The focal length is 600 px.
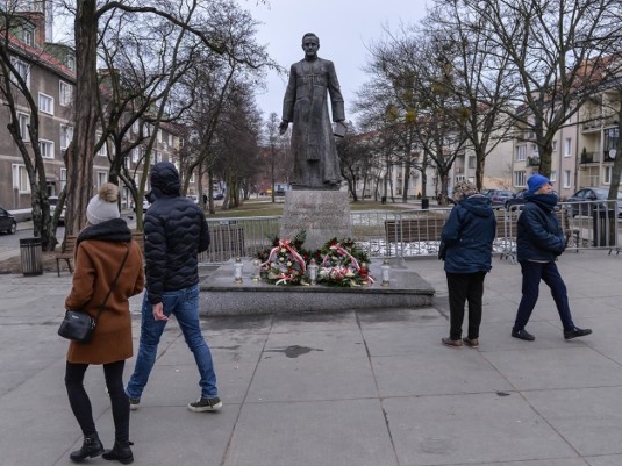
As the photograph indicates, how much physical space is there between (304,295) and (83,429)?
14.8 feet

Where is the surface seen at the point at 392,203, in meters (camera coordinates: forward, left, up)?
(63.24, -8.59, 3.07)

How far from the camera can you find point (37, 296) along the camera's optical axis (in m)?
10.7

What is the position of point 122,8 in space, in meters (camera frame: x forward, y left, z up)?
(16.76, 5.35, 6.37)

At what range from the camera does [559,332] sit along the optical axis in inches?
266

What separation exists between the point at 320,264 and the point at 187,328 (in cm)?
398

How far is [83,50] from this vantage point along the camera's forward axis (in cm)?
1532

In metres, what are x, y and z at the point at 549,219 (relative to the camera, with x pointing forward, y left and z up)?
(6.34, -2.51, 0.15)

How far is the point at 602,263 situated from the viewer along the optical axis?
39.9 ft

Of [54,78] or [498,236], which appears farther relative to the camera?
[54,78]

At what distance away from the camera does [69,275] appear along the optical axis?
1395 cm

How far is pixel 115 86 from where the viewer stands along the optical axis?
24.2 meters

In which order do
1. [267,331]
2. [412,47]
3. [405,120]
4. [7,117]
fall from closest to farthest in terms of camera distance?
1. [267,331]
2. [412,47]
3. [405,120]
4. [7,117]

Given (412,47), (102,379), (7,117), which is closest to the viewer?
(102,379)

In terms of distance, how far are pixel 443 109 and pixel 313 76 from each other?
14520mm

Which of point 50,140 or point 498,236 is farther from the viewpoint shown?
point 50,140

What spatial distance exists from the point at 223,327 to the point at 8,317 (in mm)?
3546

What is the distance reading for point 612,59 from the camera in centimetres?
1850

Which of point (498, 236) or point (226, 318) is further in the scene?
point (498, 236)

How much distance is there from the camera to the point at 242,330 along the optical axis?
7.34m

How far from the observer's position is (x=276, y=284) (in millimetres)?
8208

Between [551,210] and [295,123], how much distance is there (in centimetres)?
482

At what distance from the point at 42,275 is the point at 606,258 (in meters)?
12.7
